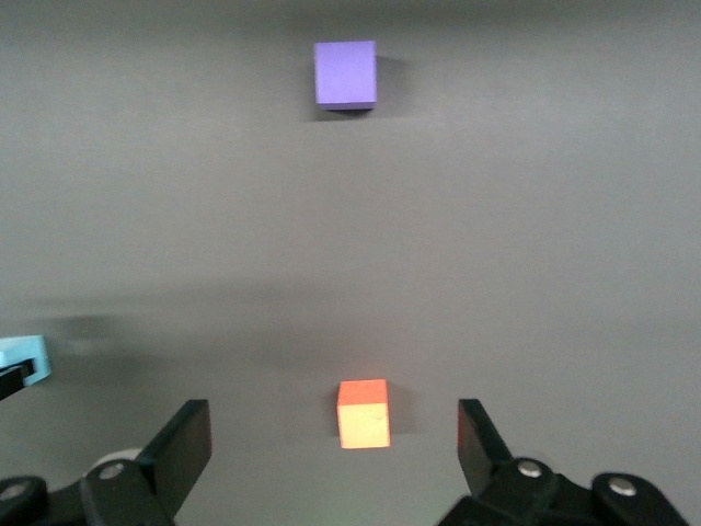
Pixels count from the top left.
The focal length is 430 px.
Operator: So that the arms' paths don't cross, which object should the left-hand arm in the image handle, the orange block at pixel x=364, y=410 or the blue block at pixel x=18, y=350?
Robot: the blue block
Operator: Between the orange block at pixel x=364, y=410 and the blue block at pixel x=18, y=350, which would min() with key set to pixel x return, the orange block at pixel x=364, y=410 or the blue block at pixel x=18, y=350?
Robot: the blue block
